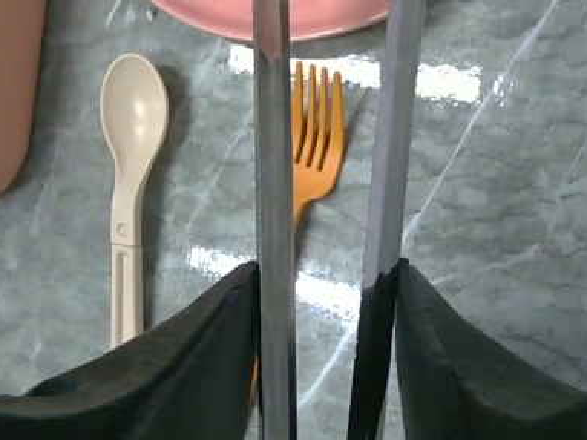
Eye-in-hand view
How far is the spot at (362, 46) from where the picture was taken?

The spot at (362, 46) sits about 8.3 inches away.

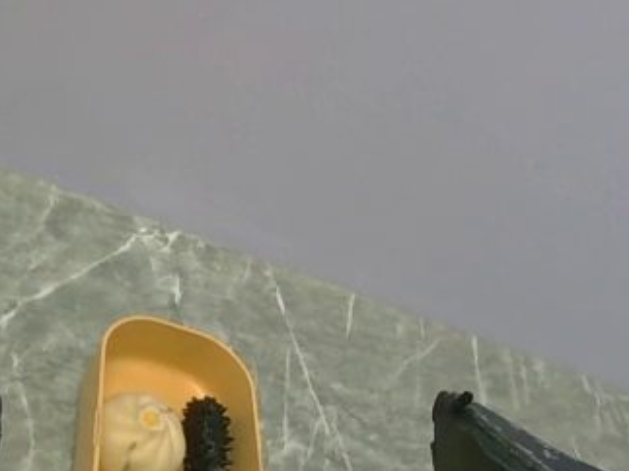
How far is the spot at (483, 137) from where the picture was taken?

The spot at (483, 137) sits about 25.1 inches away.

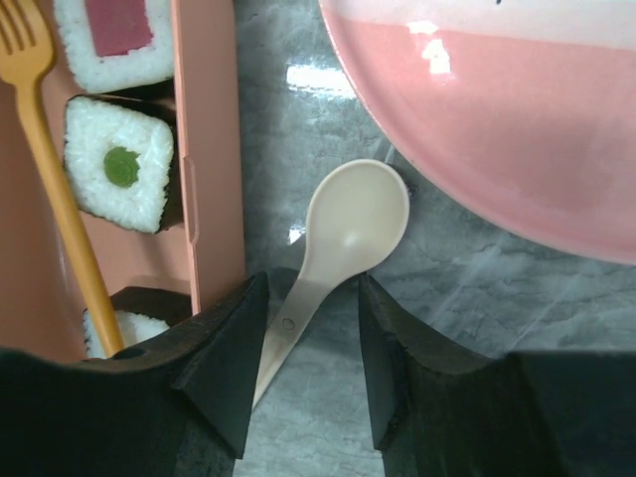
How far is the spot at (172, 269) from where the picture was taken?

The spot at (172, 269) sits about 6.4 inches away.

